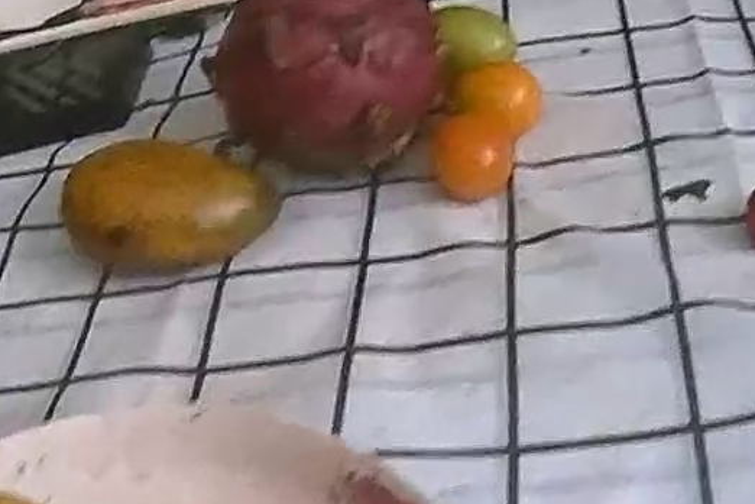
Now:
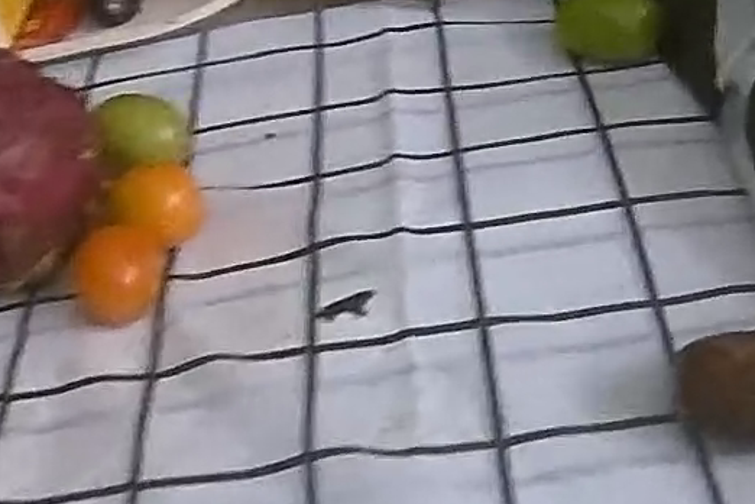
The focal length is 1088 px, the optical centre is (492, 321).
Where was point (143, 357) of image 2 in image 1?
[501, 228]
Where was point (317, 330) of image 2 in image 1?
[663, 209]
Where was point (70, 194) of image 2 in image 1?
[427, 84]
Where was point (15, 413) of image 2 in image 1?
[377, 274]
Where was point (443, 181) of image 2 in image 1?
out of view
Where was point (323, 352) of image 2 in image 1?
[672, 226]
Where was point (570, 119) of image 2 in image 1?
out of view
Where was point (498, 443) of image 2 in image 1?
out of view
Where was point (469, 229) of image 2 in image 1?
out of view
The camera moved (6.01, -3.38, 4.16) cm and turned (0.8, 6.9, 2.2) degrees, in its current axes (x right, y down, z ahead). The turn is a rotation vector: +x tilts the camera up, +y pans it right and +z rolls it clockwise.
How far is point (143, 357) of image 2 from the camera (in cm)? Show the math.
Match in image 1: (501, 228)
Lens distortion: too large to triangulate
Depth ≈ 29.8 cm
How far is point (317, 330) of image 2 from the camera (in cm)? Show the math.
Match in image 1: (663, 209)
Lens distortion: small
Without the rotation = (663, 209) rotated by (-0.8, -6.9, -2.2) degrees = (526, 222)
Disparity in x = 526 - 317 = 209 px
Pixels from centre = 526 - 492 = 34 px
Depth = (focal length * move right - pixels from centre * move ahead) / disparity = (1088 * 6.01 - 34 * 4.16) / 209 = (6538.88 - 141.44) / 209 = 6397.44 / 209 = 30.6 cm
